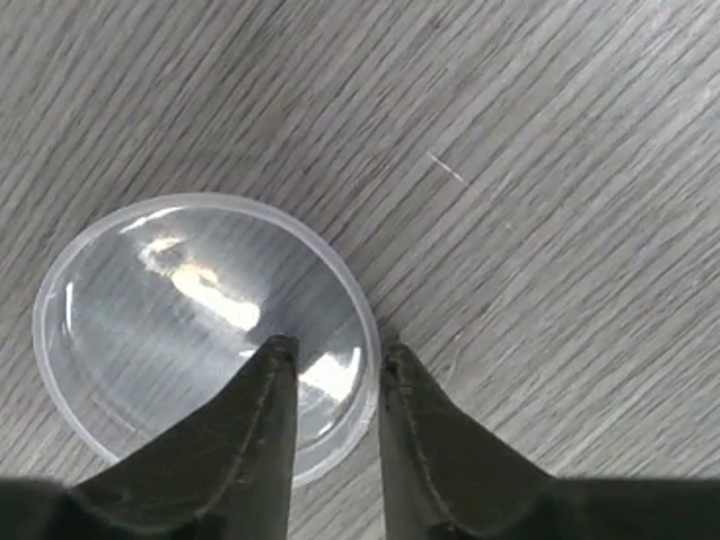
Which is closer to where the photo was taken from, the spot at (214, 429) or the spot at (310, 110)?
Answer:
the spot at (214, 429)
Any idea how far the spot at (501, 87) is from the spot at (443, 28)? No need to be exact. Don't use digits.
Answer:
fourteen millimetres
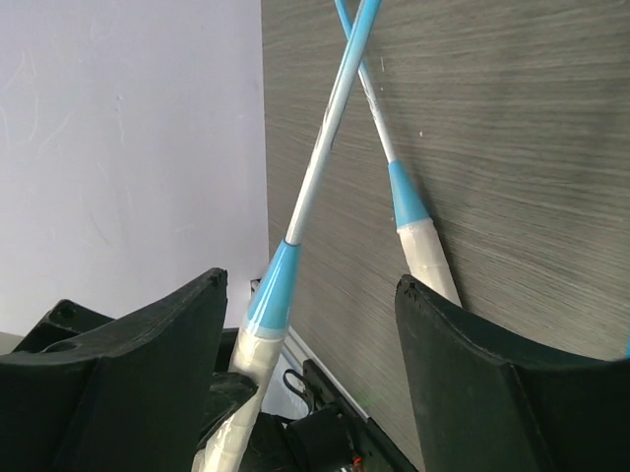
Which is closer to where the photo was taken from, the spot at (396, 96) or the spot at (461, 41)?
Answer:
the spot at (461, 41)
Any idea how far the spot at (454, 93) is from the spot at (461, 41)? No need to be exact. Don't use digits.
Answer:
twenty-nine millimetres
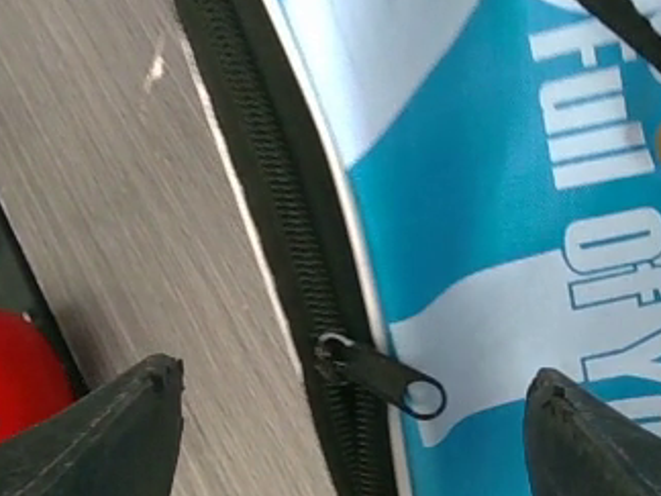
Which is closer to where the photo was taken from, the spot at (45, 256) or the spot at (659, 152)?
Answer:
the spot at (659, 152)
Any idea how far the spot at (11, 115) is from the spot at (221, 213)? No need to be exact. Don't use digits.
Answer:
one hundred twenty-five millimetres
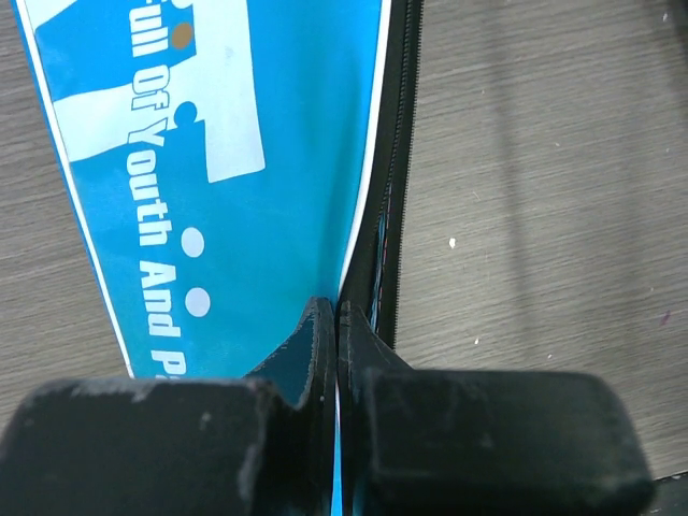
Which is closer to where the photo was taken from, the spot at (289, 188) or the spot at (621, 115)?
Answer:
the spot at (289, 188)
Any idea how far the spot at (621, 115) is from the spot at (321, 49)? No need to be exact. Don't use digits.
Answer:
one hundred eighty-eight millimetres
